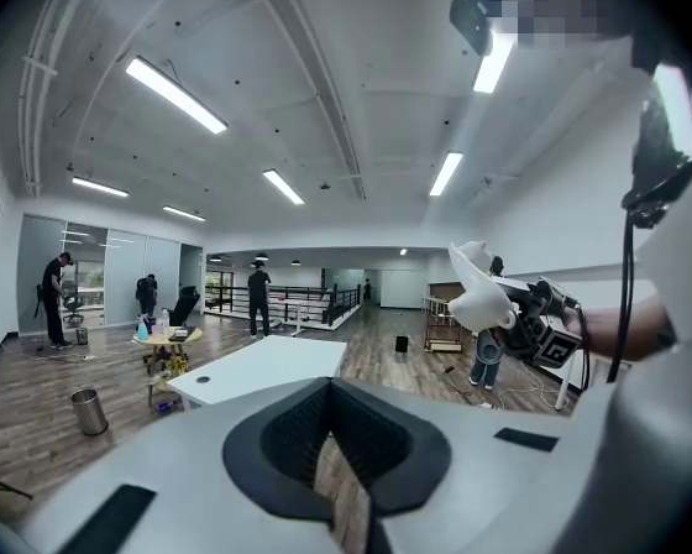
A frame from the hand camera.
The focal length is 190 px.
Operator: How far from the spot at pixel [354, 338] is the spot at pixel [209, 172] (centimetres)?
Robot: 509 cm
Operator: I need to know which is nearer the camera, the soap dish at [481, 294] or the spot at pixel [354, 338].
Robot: The soap dish at [481, 294]
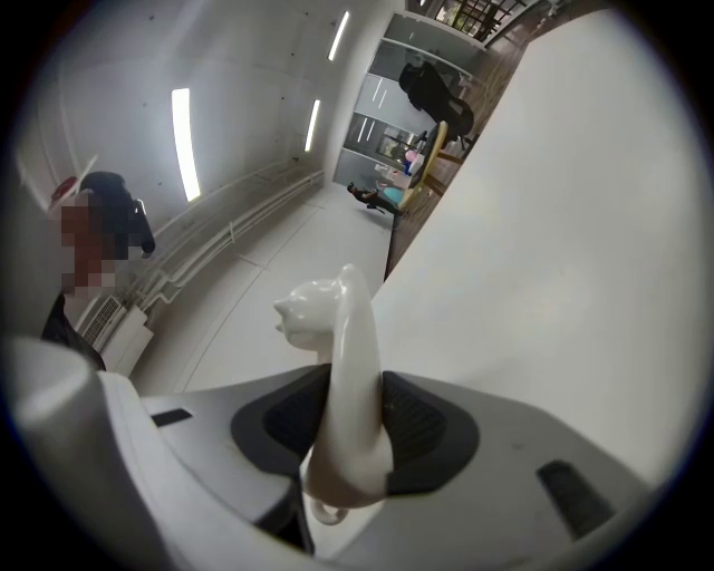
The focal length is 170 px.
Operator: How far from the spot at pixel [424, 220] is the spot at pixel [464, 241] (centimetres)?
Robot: 272 cm
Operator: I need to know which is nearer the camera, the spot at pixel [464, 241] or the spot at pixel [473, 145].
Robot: The spot at pixel [464, 241]
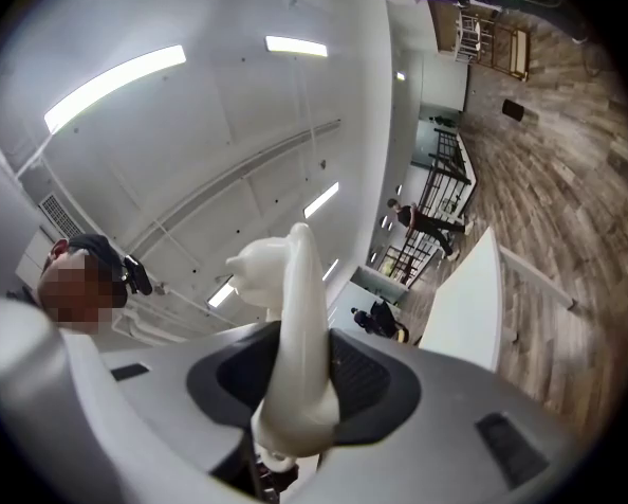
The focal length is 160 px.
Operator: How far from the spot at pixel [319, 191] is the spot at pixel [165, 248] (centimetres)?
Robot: 386 cm
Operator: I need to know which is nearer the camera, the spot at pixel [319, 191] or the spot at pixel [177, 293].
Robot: The spot at pixel [177, 293]
